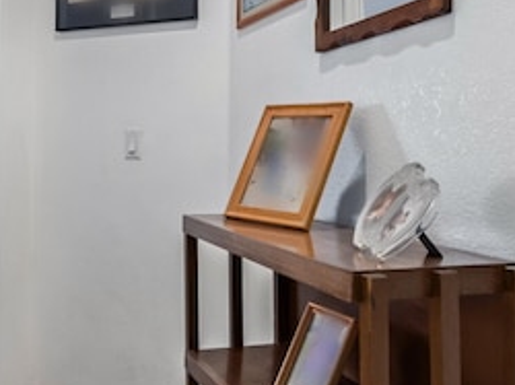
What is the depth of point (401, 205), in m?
0.853
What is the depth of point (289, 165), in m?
1.286
